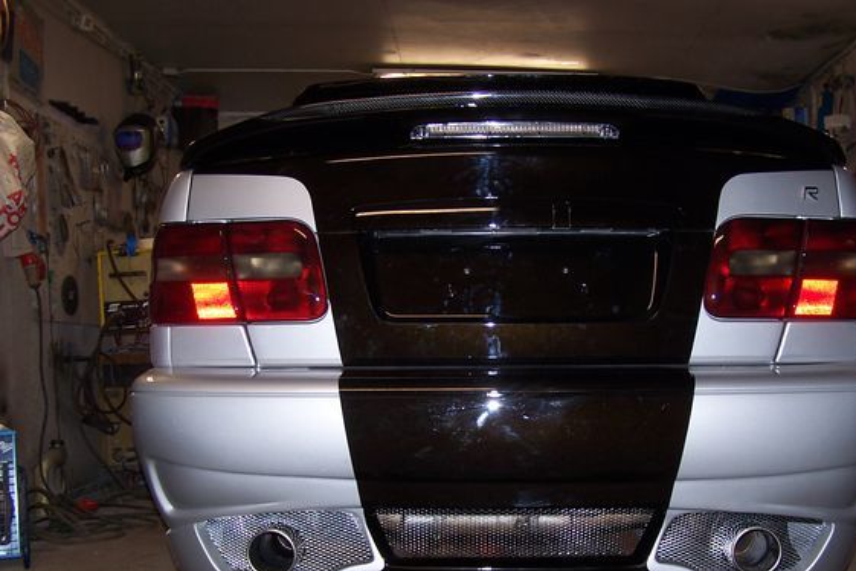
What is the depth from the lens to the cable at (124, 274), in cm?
485.0
